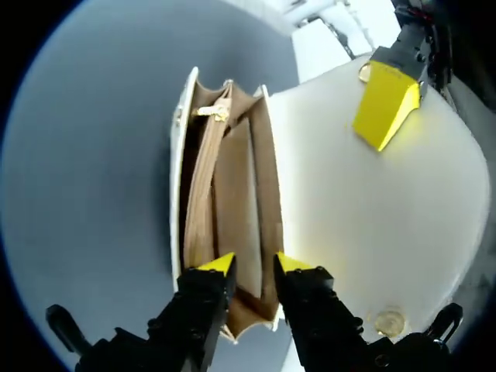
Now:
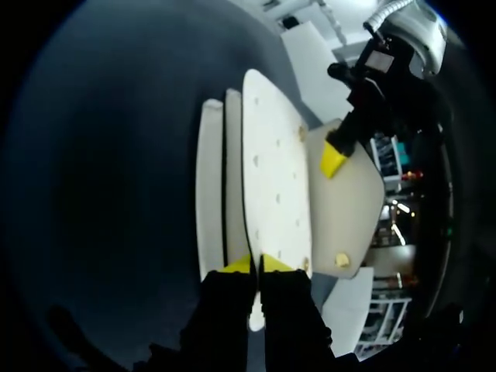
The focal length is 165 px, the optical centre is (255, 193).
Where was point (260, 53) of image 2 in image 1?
[252, 54]
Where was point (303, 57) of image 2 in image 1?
[308, 57]
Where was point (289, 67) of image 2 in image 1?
[292, 67]
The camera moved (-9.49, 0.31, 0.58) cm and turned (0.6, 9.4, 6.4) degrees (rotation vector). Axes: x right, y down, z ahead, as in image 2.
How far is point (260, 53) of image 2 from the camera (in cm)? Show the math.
Same point in image 1: (252, 54)
Lens distortion: too large to triangulate
Depth by eye ≈ 26.1 cm
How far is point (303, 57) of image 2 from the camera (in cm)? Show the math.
Same point in image 1: (308, 57)
Lens distortion: too large to triangulate
Depth by eye ≈ 36.7 cm
